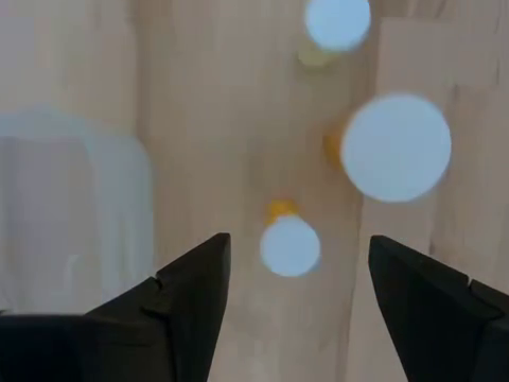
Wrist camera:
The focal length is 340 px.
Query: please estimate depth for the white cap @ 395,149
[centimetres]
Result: 14.7 centimetres
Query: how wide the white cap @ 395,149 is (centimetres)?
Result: 4.6 centimetres
